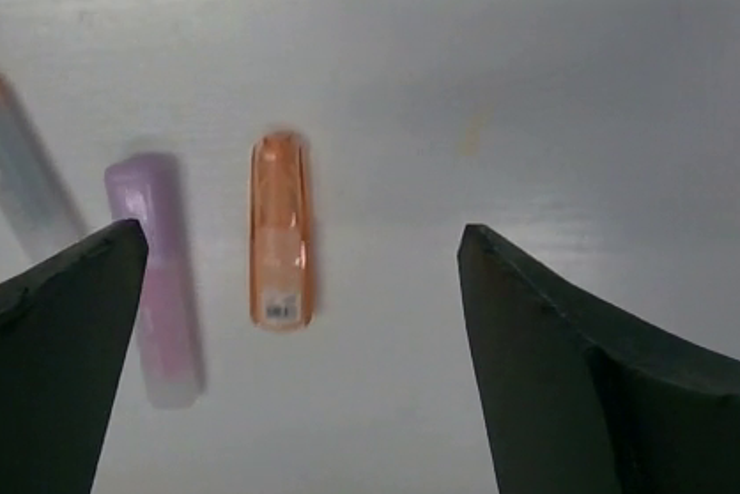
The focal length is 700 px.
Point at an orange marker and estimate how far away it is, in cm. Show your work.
Pixel: (278, 232)
Edge pixels: (282, 131), (282, 330)
Size in pixels = 330 - 131 = 199 px
True size: about 8.5 cm
Distance = focal length * true size / size in pixels = 700 * 8.5 / 199 = 29.9 cm
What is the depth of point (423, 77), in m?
0.27
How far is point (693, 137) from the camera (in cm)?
27.3
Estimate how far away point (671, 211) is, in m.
0.28
